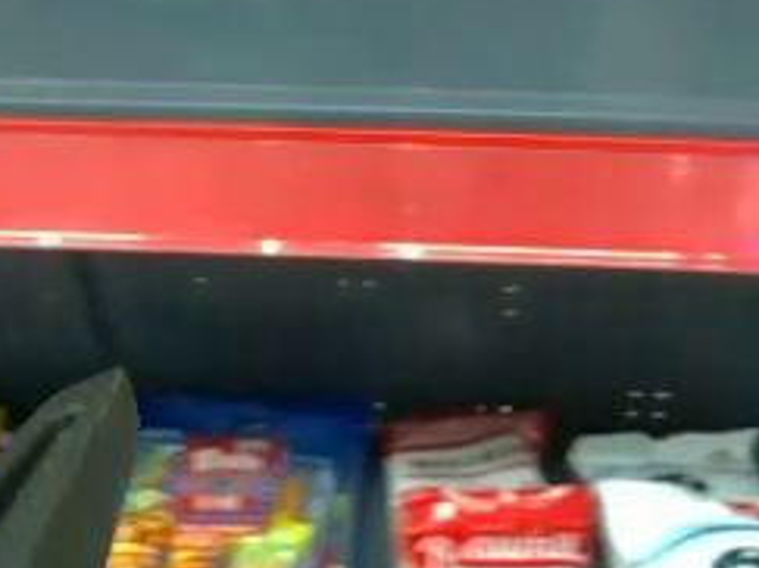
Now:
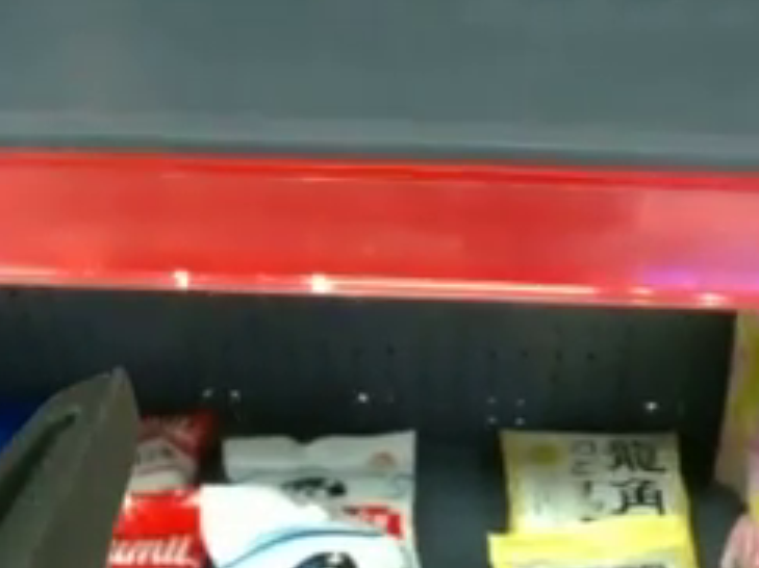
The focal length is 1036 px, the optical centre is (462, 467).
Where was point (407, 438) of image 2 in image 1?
[752, 435]
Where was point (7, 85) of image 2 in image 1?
out of view
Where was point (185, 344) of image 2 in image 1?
[539, 340]
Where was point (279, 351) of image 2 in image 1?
[633, 346]
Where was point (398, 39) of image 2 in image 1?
out of view
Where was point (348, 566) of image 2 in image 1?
out of view
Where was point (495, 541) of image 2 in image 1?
out of view
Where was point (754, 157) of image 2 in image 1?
out of view
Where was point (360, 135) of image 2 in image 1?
out of view
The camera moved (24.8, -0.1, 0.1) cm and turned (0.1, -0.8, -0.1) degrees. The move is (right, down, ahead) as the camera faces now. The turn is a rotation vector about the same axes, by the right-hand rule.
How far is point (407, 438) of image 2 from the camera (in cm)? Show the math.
In image 1: (752, 435)
Lens distortion: small
Corrected for the turn = (752, 435) rotated by (-0.1, 0.8, 0.1) degrees = (768, 437)
Parallax in x = 768 - 407 = 361 px
Pixels from centre = 768 - 462 = 306 px
Depth = (focal length * move right - pixels from centre * move ahead) / parallax = (1036 * 24.8 - 306 * 0.1) / 361 = (25692.8 - 30.6) / 361 = 25662.2 / 361 = 71.1 cm
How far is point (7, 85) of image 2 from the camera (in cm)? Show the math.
In image 1: out of view, so can't triangulate
Depth ~ 31.6 cm
